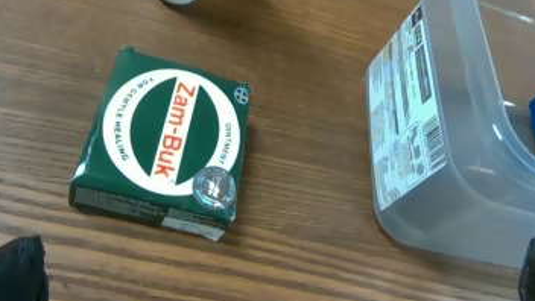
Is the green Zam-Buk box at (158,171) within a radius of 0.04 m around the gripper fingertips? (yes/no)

No

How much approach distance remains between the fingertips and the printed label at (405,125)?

0.124 m along the approach axis.

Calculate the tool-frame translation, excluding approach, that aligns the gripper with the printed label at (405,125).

Aligning the claw with the printed label at (405,125) in gripper coordinates takes 0.054 m right and 0.042 m down.

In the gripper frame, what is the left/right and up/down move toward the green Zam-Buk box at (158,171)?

The gripper should go 0.048 m left and 0.039 m down.

